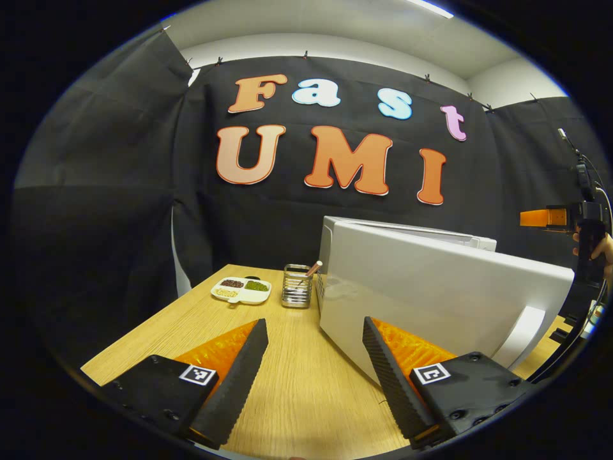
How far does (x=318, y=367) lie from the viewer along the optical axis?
10.51 inches

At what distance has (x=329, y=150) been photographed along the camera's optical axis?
82.0cm

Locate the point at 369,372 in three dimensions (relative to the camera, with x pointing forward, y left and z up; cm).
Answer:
(23.1, -9.6, -25.0)

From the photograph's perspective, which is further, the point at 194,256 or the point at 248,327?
the point at 194,256

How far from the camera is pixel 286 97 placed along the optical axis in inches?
31.37

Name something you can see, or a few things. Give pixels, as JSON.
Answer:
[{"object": "wire holder", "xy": [296, 294]}]

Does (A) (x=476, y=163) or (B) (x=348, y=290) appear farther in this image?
(A) (x=476, y=163)

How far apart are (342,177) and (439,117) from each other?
775 mm

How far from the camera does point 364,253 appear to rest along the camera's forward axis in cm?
28.0

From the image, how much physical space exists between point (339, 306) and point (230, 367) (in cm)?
27.5

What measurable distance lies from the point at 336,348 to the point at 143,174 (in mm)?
927

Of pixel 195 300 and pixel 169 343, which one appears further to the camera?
pixel 195 300

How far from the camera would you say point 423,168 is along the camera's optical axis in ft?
2.776

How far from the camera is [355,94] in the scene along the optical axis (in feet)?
2.631

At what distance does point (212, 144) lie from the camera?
2.642 ft

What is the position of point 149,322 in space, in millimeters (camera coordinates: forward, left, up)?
(277, 319, -209)

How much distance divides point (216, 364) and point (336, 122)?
993mm

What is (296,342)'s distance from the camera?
1.119 ft
